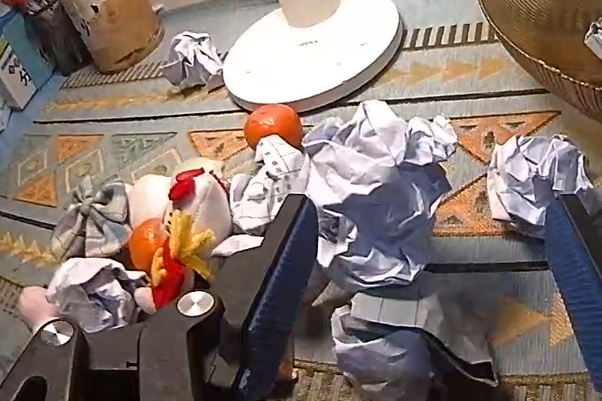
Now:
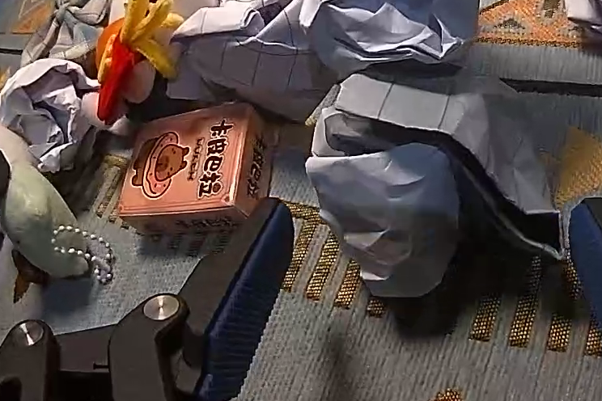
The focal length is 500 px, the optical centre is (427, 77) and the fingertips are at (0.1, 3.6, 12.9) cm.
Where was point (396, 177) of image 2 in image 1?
[392, 351]
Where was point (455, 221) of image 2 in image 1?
[429, 371]
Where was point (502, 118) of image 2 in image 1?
[452, 306]
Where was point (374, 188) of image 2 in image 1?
[380, 359]
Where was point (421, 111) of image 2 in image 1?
[402, 314]
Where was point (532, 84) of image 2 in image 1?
[471, 266]
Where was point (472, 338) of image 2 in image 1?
out of view
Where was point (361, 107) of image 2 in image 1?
[366, 315]
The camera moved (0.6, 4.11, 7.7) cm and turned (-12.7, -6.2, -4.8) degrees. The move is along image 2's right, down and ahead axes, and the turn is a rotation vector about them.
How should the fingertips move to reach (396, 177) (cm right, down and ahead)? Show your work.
In image 1: (392, 351)
Lens distortion: too large to triangulate
Estimated depth: about 10.9 cm
Right of the camera = (x - centre x) * depth / focal length = (396 - 427) * 10.9 / 500 = -0.7 cm
Down from the camera = (y - centre y) * depth / focal length = (177 - 77) * 10.9 / 500 = 2.2 cm
From the fingertips = (right, down, depth) - fingertips = (-0.7, 2.2, 10.9) - (0.1, 3.6, 12.9) = (-0.8, -1.4, -2.0) cm
Between the fingers? no
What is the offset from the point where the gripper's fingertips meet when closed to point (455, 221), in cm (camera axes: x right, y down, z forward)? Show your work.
In image 1: (429, 371)
Lens distortion: too large to triangulate
Estimated depth: about 11.7 cm
Right of the camera = (x - centre x) * depth / focal length = (455 - 427) * 11.7 / 500 = 0.7 cm
Down from the camera = (y - centre y) * depth / focal length = (221 - 77) * 11.7 / 500 = 3.4 cm
From the fingertips = (right, down, depth) - fingertips = (0.7, 3.4, 11.7) - (0.1, 3.6, 12.9) = (0.6, -0.2, -1.2) cm
Between the fingers? yes
